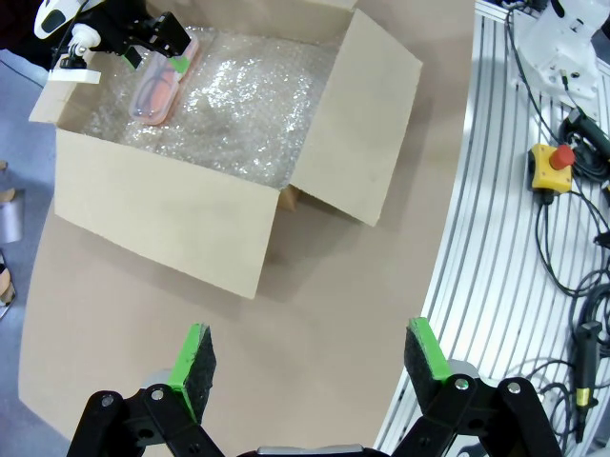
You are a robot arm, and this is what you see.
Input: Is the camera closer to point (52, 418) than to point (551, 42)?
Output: Yes.
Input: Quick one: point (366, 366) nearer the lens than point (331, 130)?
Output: No.
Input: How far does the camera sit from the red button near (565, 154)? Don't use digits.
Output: Eighteen inches.
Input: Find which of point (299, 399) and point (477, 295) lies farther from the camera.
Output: Point (477, 295).
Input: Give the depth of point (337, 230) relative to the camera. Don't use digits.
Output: Seventeen inches.
